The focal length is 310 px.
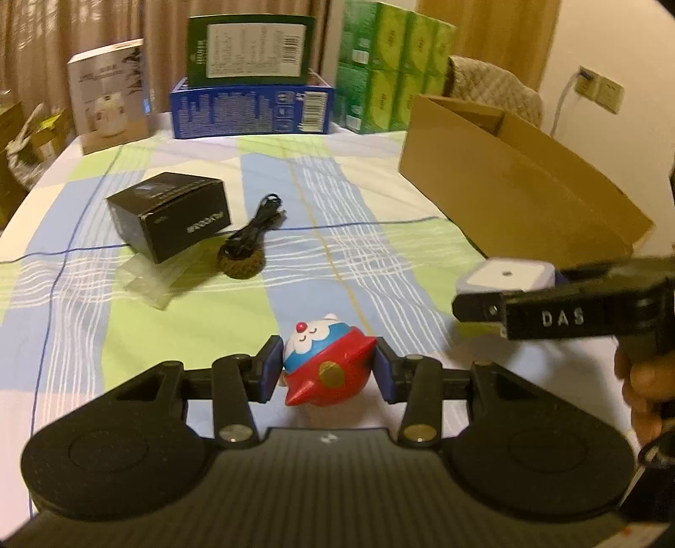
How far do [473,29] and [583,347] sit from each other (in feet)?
2.574

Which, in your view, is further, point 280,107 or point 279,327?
point 280,107

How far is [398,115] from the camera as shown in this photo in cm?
58.3

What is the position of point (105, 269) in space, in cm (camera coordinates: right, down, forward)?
(-22.1, 0.2, 25.5)

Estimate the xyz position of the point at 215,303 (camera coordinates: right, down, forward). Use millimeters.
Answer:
(-96, 30, 254)

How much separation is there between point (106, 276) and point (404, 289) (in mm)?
289

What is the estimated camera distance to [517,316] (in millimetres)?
124

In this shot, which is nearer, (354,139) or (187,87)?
(187,87)

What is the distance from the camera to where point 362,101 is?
1.701ft

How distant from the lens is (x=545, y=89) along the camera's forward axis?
0.713 meters

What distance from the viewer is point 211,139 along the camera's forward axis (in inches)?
18.48

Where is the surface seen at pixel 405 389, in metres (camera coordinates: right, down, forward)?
(0.026, 0.041, 0.099)

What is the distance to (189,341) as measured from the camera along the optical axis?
221 mm

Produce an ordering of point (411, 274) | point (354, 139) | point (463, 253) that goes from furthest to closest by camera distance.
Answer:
1. point (354, 139)
2. point (463, 253)
3. point (411, 274)

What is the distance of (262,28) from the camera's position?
1.228 feet

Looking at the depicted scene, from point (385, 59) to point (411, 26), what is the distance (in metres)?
0.094

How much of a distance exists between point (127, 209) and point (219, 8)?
139.0 cm

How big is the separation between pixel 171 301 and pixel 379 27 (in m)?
0.525

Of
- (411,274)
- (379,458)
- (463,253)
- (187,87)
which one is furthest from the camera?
(187,87)

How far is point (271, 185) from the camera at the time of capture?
38.9 cm

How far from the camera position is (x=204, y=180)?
24.7cm

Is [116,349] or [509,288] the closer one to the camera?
[509,288]

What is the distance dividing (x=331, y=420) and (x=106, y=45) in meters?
1.670
